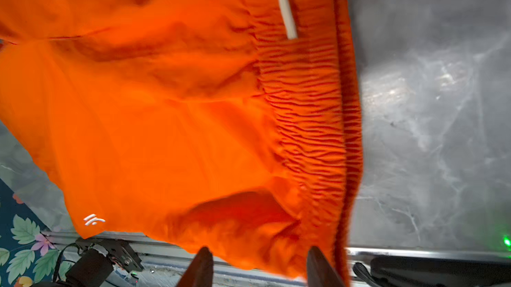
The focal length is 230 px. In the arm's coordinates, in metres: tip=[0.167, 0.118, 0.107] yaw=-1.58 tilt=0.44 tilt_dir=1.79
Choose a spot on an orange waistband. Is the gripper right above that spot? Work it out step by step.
Orange waistband: at (311, 126)
Spot straight below the gripper: (298, 154)
Offset right in the picture ≈ 0.006 m
Offset up in the picture ≈ 0.020 m
Picture right, in the arm's axes = (cos(yaw), sin(yaw)) = (cos(-1.58), sin(-1.58)) = (-0.009, -1.000)
Picture up, in the arm's axes = (-sin(yaw), cos(yaw)) = (1.000, -0.009)
Move = offset right × picture right + offset up × picture up = 0.006 × (-0.009, -1.000) + 0.020 × (1.000, -0.009) = (0.020, -0.006) m
Target = tip + move = (0.167, 0.118) + (0.020, -0.006) = (0.187, 0.112) m
Length of the move = √(0.020² + (-0.006)²) = 0.021 m
Lined up (within 0.02 m)? 0.021 ≥ 0.02, so no
